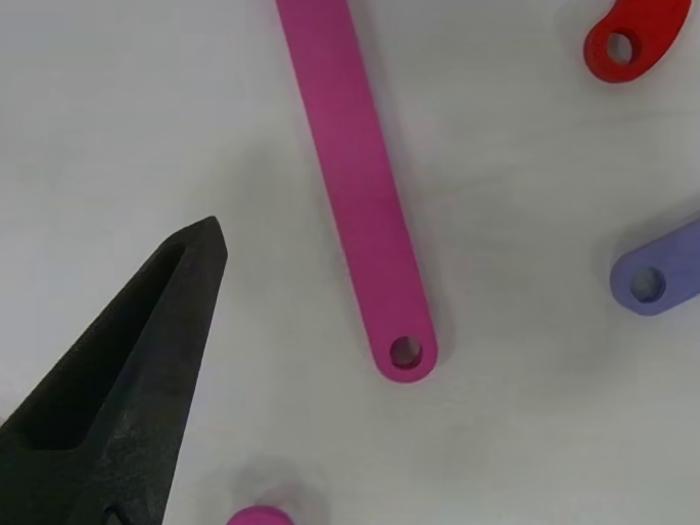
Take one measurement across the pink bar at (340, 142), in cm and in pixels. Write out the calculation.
Real span ≈ 1.7 cm
Edge pixels: (317, 149), (381, 132)
Apparent span = √((381 − 317)² + (149 − 132)²) = 66 px
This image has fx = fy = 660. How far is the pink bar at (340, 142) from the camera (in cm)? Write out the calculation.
Depth = focal length × real span ÷ apparent span = 660 × 1.7 ÷ 66 = 17.0 cm
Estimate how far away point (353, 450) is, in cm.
18.3
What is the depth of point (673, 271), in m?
0.181
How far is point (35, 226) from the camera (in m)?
0.175
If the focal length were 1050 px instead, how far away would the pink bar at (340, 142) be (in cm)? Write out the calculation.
Depth = focal length × real span ÷ apparent span = 1050 × 1.7 ÷ 66 = 27.0 cm
